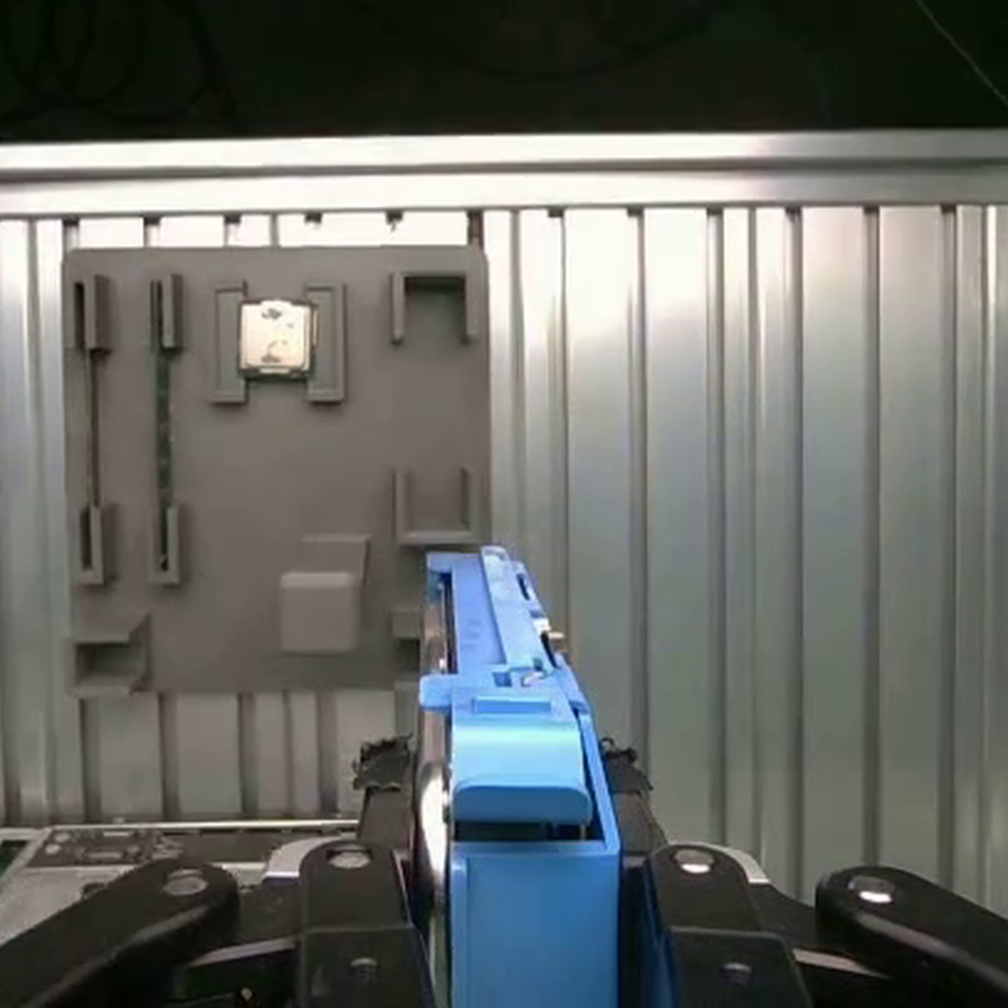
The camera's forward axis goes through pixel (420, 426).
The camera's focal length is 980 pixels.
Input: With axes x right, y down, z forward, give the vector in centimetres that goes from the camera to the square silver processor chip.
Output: (-6.8, -4.7, 45.9)
